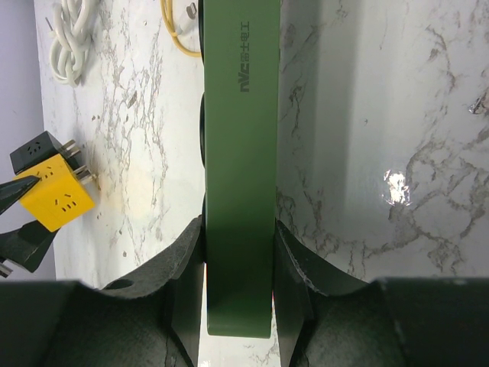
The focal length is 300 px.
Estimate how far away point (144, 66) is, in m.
0.270
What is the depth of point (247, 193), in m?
0.118
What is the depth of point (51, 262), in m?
0.685
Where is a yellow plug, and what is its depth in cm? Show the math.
Location: (58, 199)
Edges: (34, 167), (69, 221)
Size in the image = √((69 − 34)² + (221 − 167)²) = 64 px
Physical size ≈ 7.7 cm
Distance = focal length × physical size ÷ size in the image = 300 × 7.7 ÷ 64 = 36.1 cm
